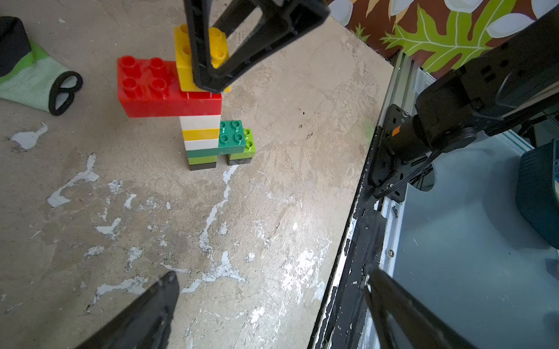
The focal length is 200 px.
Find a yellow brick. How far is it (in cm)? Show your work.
Location: (206, 133)
Edge pixels: (183, 135), (218, 133)
Apparent span = √((218 - 183)² + (135 - 133)²) = 35 px
Physical span ≈ 3.1 cm
Depth = focal length × physical span / apparent span = 200 × 3.1 / 35 = 17.7 cm
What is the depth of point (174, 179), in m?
0.24
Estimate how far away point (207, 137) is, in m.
0.18
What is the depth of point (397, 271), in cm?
29.8
